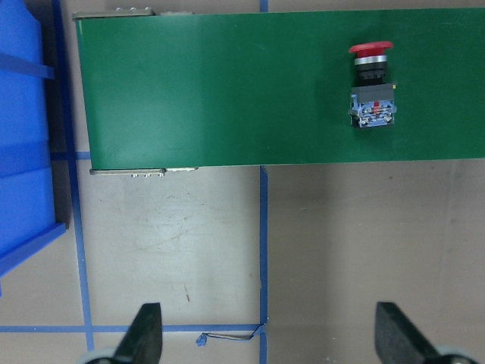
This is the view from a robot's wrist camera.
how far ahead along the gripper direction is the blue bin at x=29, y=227 About 22.6 cm.
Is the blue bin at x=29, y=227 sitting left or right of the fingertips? Left.
